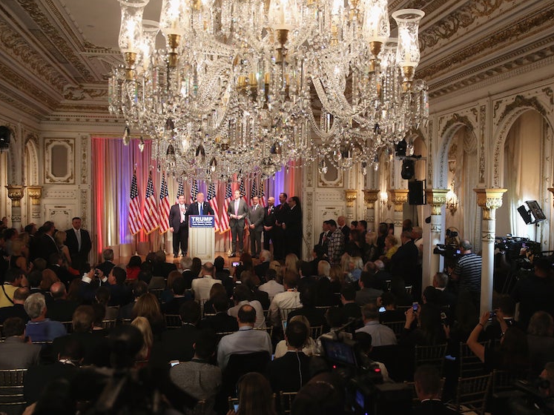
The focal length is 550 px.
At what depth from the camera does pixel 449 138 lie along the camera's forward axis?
10.6m

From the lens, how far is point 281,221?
14.7 meters

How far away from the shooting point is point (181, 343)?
4735mm

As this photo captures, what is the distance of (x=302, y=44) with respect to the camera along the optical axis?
626 cm

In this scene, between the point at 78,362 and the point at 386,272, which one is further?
the point at 386,272

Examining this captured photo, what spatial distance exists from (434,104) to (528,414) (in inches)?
375

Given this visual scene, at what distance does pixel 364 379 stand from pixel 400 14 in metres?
4.47

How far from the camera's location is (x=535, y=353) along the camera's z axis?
4624 mm

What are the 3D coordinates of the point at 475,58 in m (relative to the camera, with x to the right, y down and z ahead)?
(3.04, -2.29, 8.40)

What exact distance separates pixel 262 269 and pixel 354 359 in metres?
6.92

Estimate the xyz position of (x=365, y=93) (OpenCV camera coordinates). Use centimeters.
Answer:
(106, -135, 653)

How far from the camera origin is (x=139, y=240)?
15980 mm

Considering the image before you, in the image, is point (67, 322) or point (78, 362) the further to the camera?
point (67, 322)

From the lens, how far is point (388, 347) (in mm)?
4815

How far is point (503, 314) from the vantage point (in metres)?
5.35

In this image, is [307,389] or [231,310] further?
[231,310]

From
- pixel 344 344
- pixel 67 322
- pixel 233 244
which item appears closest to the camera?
pixel 344 344

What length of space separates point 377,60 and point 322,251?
6.68 metres

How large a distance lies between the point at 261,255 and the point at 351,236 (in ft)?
12.3

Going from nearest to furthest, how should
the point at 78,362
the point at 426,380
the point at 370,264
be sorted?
the point at 426,380, the point at 78,362, the point at 370,264

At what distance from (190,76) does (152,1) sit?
123 inches

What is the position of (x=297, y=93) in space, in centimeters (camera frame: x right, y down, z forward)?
(27, -147, 708)

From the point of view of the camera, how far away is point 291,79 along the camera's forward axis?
230 inches
